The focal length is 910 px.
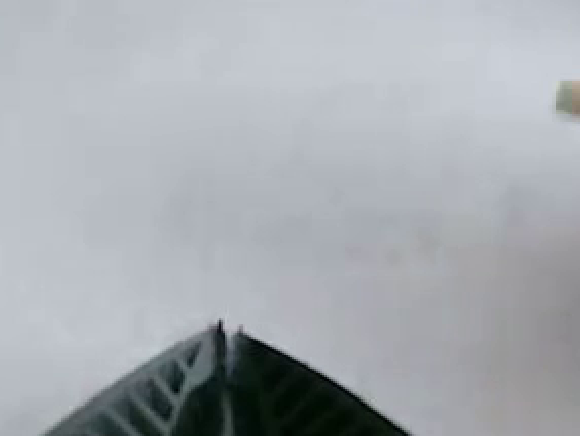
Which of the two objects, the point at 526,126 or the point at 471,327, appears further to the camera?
the point at 526,126

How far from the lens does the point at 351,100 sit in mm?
289

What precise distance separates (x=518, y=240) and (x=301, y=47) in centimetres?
10.9

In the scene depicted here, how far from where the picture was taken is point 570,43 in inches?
11.20

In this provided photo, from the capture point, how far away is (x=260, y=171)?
0.279 m

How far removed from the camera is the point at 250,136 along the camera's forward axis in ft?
0.947

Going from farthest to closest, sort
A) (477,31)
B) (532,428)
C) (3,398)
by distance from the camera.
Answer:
(477,31) → (3,398) → (532,428)

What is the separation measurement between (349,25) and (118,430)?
0.744 ft

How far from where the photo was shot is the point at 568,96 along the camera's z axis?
27.1cm

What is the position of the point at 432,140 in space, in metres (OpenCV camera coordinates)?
(0.042, -0.023, 0.271)

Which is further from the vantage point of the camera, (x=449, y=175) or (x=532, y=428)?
(x=449, y=175)

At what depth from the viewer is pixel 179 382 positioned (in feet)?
0.401

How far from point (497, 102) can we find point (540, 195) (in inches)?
1.50

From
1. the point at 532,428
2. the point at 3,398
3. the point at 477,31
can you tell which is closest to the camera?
the point at 532,428

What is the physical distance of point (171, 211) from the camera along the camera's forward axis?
0.904 ft

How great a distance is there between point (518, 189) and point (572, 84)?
4.3cm

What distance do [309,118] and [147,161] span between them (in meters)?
0.054

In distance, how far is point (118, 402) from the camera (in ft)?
0.382

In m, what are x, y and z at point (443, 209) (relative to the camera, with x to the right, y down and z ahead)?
(0.043, -0.002, 0.255)

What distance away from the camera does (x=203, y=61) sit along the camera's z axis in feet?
1.039

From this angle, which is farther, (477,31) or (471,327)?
(477,31)

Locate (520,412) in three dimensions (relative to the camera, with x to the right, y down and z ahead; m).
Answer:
(0.053, 0.045, 0.214)

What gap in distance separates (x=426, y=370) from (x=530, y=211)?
55mm
